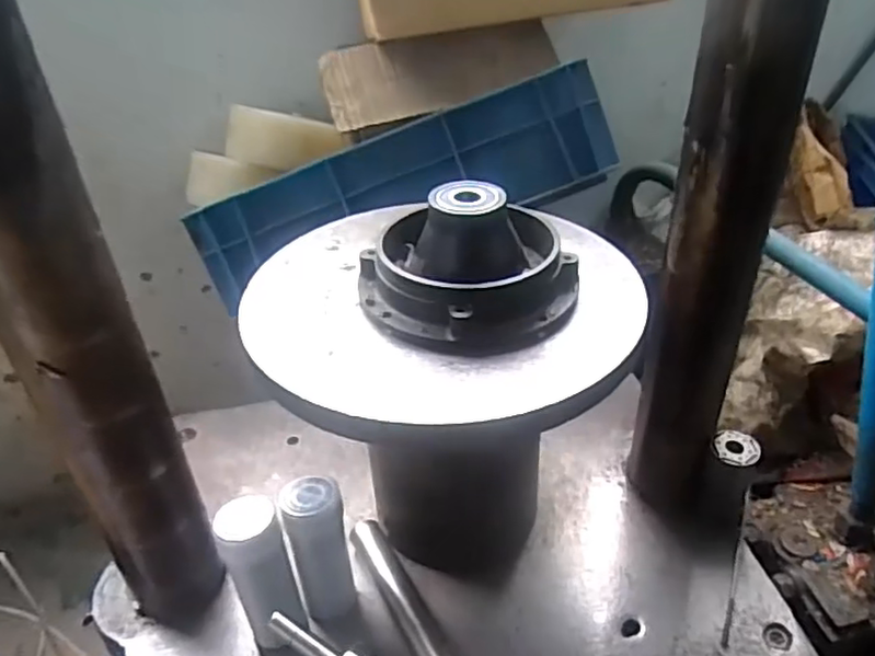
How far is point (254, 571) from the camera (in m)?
0.440
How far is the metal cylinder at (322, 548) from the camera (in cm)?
47.4
